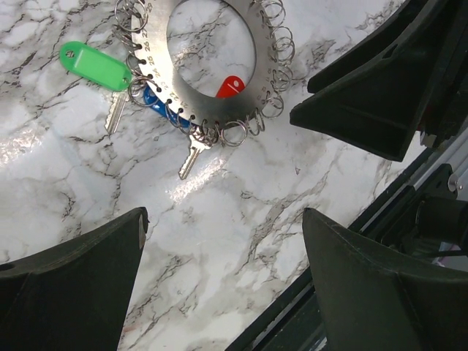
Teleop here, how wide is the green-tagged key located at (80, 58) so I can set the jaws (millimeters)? around 22 mm
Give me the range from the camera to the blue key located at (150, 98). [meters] around 0.230 m
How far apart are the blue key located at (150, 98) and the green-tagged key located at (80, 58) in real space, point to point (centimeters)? around 5.4 cm
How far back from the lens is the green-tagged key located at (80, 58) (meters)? around 0.203 m
